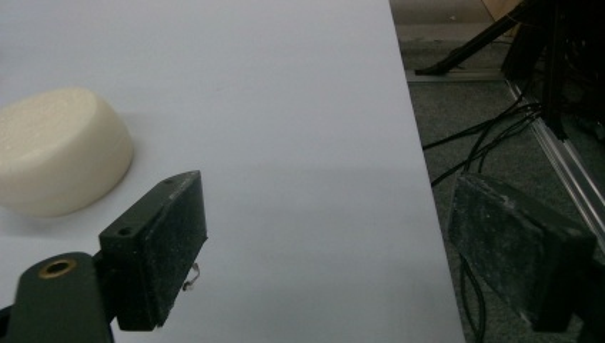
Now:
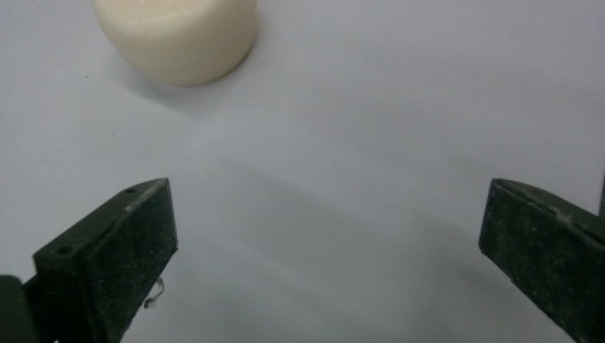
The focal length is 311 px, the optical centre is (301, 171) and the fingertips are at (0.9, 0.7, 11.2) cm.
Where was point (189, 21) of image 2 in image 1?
[55, 151]
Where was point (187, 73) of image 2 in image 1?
[64, 199]
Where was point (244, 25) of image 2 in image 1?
[114, 146]
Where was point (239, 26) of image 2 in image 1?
[108, 148]
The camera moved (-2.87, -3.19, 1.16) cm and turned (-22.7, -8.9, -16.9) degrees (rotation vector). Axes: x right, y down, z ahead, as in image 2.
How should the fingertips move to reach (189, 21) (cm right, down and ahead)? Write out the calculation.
Match in image 1: (55, 151)
Lens distortion: small
Without the rotation = (55, 151) rotated by (22.7, 8.9, 16.9) degrees = (130, -43)
Disparity in y = -43 - 21 = -64 px
Pixels from centre = -43 - 171 = -214 px
Depth = (focal length * move down - pixels from centre * move ahead) / disparity = (311 * (-3.19) - (-214) * 1.16) / (-64) = (-992.09 - (-248.24)) / (-64) = -743.85 / (-64) = 11.6 cm
Right of the camera = (x - centre x) * depth / focal length = (189 - 301) * 11.6 / 311 = -4.2 cm
Down from the camera = (y - centre y) * depth / focal length = (21 - 171) * 11.6 / 311 = -5.6 cm
Offset = (right, down, depth) - fingertips = (-4.2, -5.6, 11.6) - (0.9, 0.7, 11.2) = (-5.1, -6.3, 0.4) cm
Between the fingers? no
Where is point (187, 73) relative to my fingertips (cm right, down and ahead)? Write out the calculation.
Match in image 1: (64, 199)
Lens distortion: small
Without the rotation = (64, 199) rotated by (22.7, 8.9, 16.9) degrees = (137, 14)
Disparity in y = 14 - 73 = -59 px
Pixels from centre = 14 - 171 = -157 px
Depth = (focal length * move down - pixels from centre * move ahead) / disparity = (311 * (-3.19) - (-157) * 1.16) / (-59) = (-992.09 - (-182.12)) / (-59) = -809.97 / (-59) = 13.7 cm
Right of the camera = (x - centre x) * depth / focal length = (187 - 301) * 13.7 / 311 = -5.0 cm
Down from the camera = (y - centre y) * depth / focal length = (73 - 171) * 13.7 / 311 = -4.3 cm
Offset = (right, down, depth) - fingertips = (-5.0, -4.3, 13.7) - (0.9, 0.7, 11.2) = (-5.9, -5.0, 2.5) cm
Between the fingers? no
